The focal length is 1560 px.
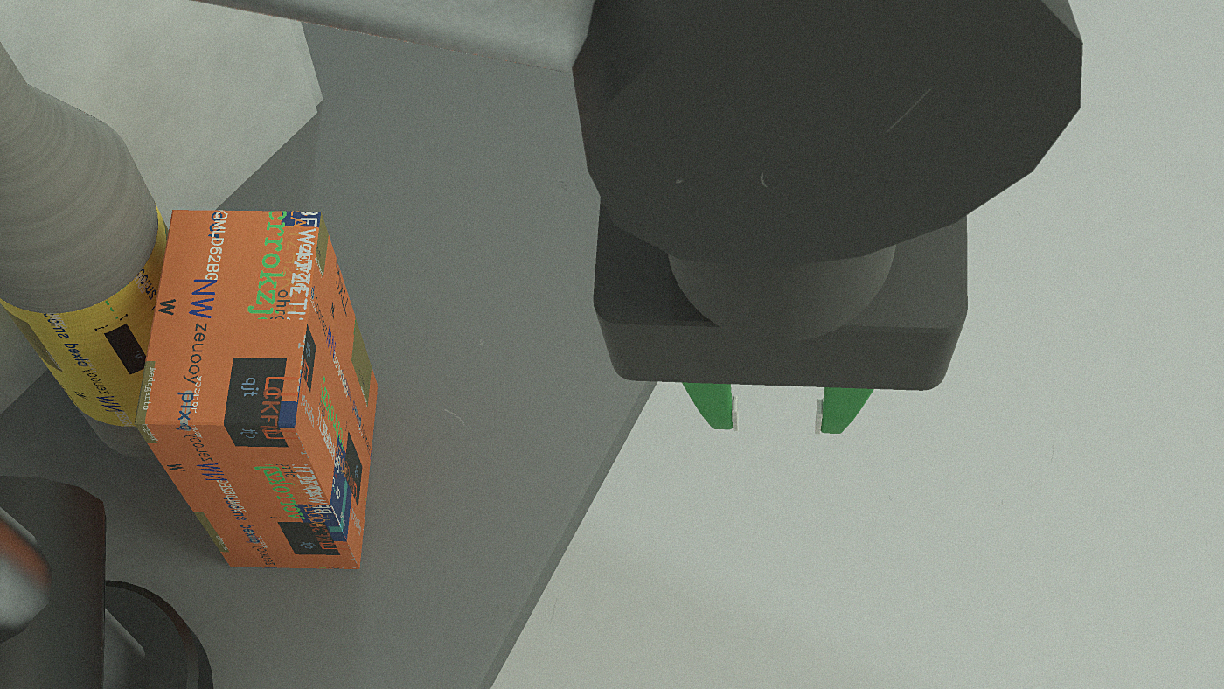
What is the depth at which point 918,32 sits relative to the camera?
0.705 feet

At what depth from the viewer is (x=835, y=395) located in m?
0.486

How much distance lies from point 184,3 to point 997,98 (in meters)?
0.564

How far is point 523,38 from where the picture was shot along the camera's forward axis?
0.234 metres

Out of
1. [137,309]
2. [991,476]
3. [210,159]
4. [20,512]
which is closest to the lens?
[20,512]

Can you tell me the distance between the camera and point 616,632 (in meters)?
1.418

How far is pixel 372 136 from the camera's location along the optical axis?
857 mm

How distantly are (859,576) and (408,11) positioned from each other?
1.267 m

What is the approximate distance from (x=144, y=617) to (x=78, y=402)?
0.351 feet

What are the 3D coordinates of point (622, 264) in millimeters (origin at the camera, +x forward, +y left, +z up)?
(379, -3, 19)

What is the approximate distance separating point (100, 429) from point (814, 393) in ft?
2.942

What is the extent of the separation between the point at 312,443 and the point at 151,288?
0.332 feet

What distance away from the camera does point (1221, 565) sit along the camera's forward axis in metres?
1.442

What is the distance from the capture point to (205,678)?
0.697 meters

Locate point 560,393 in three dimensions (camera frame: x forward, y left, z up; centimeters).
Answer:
(78.3, 2.6, -2.5)

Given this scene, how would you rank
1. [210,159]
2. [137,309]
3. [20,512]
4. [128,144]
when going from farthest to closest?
1. [210,159]
2. [128,144]
3. [137,309]
4. [20,512]

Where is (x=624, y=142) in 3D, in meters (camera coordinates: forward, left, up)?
(0.229, -0.002, 0.030)

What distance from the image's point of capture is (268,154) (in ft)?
2.784

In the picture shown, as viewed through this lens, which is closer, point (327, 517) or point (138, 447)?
point (327, 517)

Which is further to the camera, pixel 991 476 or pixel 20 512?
pixel 991 476

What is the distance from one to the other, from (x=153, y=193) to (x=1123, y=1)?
129.5cm

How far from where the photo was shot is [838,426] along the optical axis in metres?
0.521

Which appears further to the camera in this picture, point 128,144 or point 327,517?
point 128,144
